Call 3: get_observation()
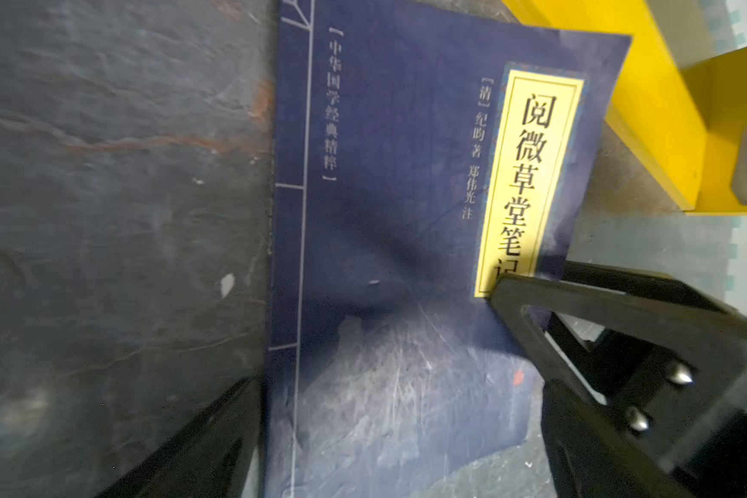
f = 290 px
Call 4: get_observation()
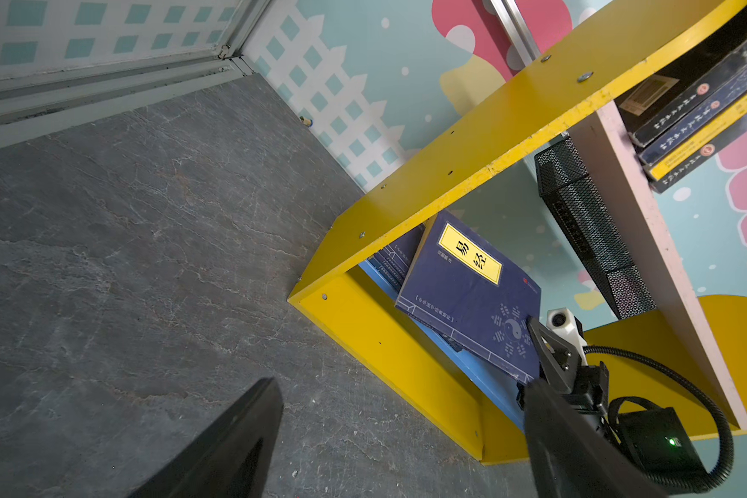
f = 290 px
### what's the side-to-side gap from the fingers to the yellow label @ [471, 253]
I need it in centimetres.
9.3 cm to the right.

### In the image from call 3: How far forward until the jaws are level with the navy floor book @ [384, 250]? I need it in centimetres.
Approximately 3.8 cm.

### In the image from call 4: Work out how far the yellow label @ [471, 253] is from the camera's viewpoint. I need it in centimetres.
Approximately 36.2 cm.

